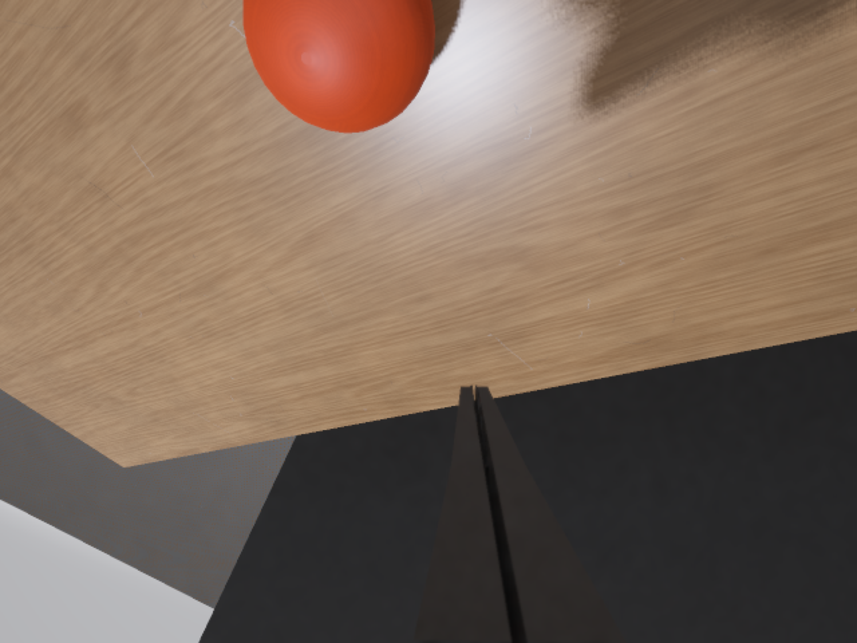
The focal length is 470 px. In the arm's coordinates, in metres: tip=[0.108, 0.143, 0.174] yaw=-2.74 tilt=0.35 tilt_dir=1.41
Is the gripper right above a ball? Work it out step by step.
Ball: at (342, 56)
Going straight down, the gripper lands at: (513, 166)
Offset right in the image ≈ -0.060 m
Offset up in the image ≈ 0.067 m
Image right, in the arm's axes = (cos(yaw), sin(yaw)) = (cos(-2.74), sin(-2.74)) = (-0.920, -0.391)
Image up, in the arm's axes = (-sin(yaw), cos(yaw)) = (0.391, -0.920)
Move = offset right · image right + offset up · image up = -0.060 · (-0.920, -0.391) + 0.067 · (0.391, -0.920) = (0.081, -0.038) m
New position = tip + move = (0.108, 0.143) + (0.081, -0.038) = (0.189, 0.105) m
Length of the move = √(0.081² + (-0.038)²) = 0.089 m
Lined up (within 0.02 m)? 0.089 ≥ 0.02, so no
